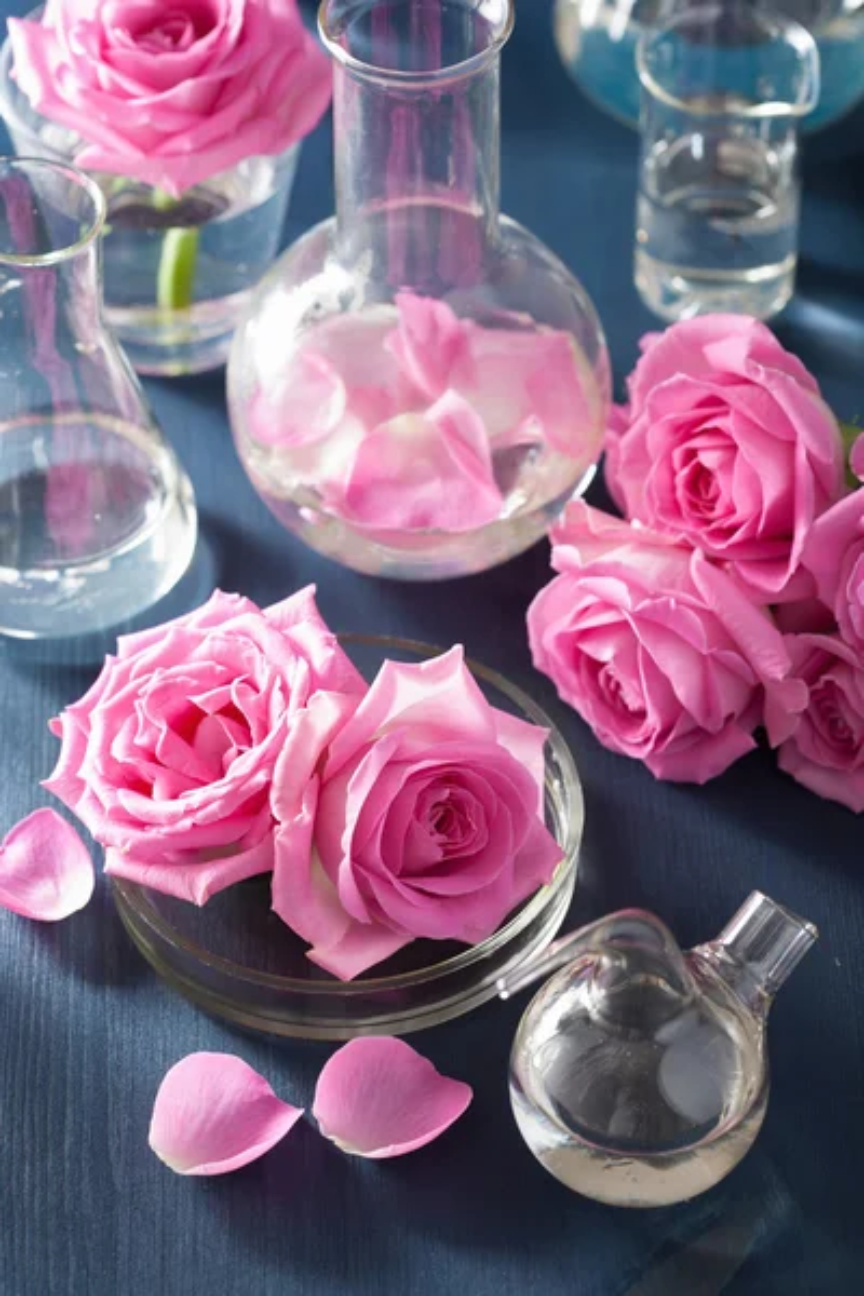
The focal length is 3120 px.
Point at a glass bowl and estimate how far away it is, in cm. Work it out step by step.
Pixel: (394, 990)
Opposite edges: (191, 999), (584, 817)
Size in the image = sqrt((584 - 191)^2 + (999 - 817)^2) = 433 px
Physical size ≈ 9.2 cm
Distance = focal length * physical size / size in the image = 3120 * 9.2 / 433 = 66.3 cm
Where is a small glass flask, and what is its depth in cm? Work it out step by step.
Pixel: (651, 1053)
Opposite edges: (558, 1178), (765, 897)
Size in the image = sqrt((765 - 558)^2 + (1178 - 897)^2) = 349 px
Physical size ≈ 7.0 cm
Distance = focal length * physical size / size in the image = 3120 * 7.0 / 349 = 62.6 cm
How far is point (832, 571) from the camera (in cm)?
68.8
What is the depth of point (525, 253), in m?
0.731
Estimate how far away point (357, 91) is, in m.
0.688
